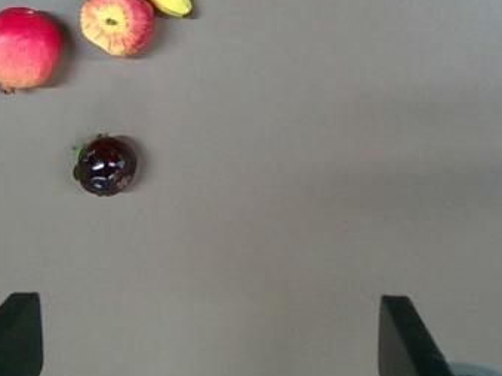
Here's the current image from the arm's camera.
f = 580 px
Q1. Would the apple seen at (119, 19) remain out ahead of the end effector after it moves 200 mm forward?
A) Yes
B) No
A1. A

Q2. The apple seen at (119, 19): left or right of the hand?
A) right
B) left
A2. B

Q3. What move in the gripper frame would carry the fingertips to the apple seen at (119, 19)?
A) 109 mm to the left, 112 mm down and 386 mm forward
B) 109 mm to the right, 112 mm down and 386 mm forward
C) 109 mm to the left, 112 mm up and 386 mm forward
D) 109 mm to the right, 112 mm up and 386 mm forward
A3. C

